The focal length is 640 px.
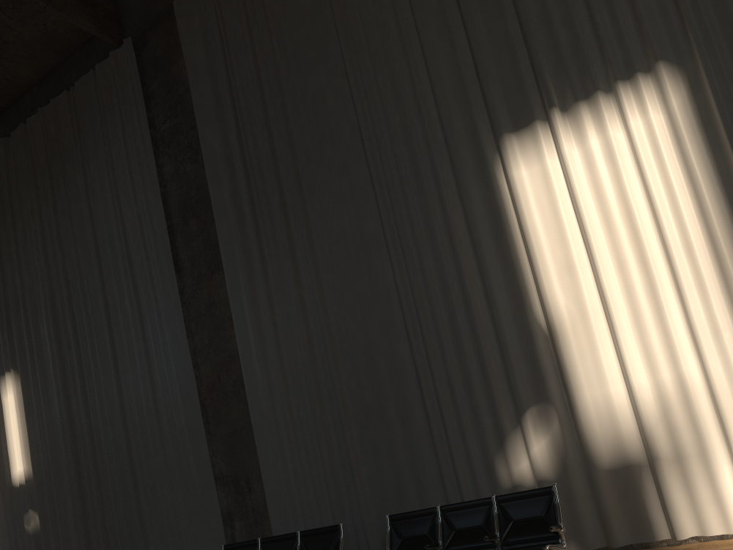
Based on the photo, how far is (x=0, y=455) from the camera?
11.4m

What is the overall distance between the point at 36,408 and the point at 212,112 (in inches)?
234

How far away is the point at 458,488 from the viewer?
6873mm

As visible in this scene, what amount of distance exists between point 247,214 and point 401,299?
108 inches

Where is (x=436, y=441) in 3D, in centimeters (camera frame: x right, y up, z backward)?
(77, -184, -697)

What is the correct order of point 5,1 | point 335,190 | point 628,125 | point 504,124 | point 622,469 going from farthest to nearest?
point 5,1 → point 335,190 → point 504,124 → point 628,125 → point 622,469

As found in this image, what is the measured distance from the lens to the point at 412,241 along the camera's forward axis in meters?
7.59

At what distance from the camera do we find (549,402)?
641 cm

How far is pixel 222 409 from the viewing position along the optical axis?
353 inches

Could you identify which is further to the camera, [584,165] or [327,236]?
[327,236]

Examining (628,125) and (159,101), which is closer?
(628,125)

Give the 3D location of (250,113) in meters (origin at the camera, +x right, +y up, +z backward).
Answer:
(-1.58, 2.18, -9.17)

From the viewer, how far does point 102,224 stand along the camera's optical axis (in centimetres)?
1059

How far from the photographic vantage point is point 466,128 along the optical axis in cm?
742

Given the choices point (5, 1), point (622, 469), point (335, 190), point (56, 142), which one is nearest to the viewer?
point (622, 469)

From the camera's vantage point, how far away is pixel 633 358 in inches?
240

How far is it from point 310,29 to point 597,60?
377 centimetres

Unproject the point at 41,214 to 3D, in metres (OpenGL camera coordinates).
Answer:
(-5.68, 1.03, -11.50)

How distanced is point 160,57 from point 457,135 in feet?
18.1

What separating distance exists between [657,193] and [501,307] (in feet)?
6.00

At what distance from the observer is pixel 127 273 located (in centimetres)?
1012

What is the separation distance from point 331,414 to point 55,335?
569 centimetres

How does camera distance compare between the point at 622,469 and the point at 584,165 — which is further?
the point at 584,165
